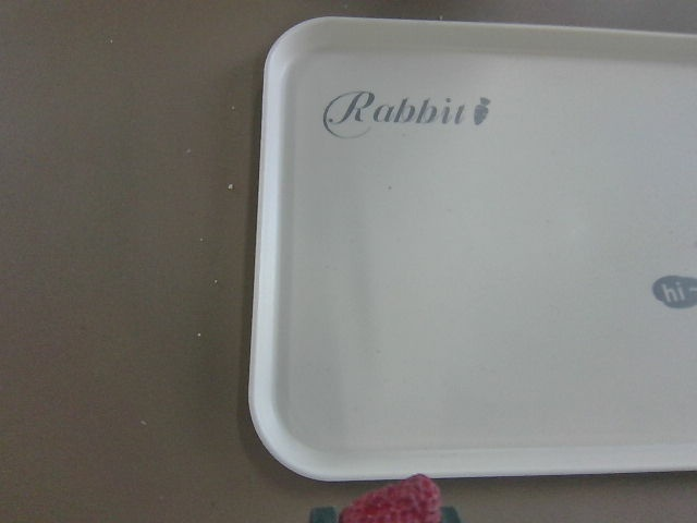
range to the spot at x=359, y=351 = 22.4 centimeters.
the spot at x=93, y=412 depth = 20.8 centimeters.
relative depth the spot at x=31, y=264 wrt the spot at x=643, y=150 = -4.2 centimeters.
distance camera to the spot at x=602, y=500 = 21.5 centimeters.
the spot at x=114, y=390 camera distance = 21.2 centimeters.
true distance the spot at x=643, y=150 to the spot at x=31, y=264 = 30.6 centimeters.
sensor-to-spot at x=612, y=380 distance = 22.9 centimeters.
